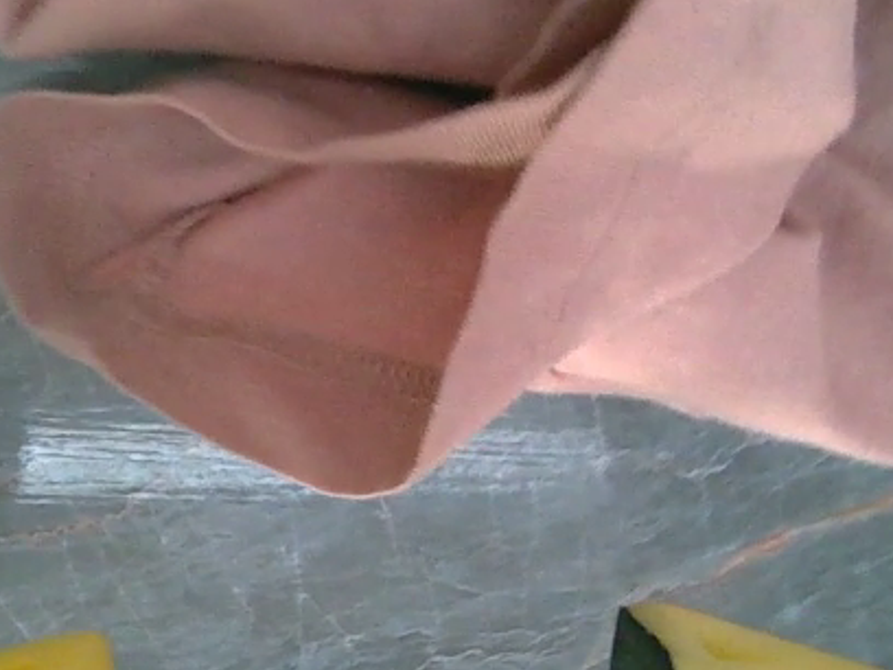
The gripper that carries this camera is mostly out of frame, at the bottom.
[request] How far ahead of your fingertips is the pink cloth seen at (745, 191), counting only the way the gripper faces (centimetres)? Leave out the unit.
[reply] 5.9
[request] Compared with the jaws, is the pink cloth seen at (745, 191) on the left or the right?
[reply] right
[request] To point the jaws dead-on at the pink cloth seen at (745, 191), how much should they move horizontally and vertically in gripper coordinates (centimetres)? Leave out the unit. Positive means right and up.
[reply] (5.9, 3.4)
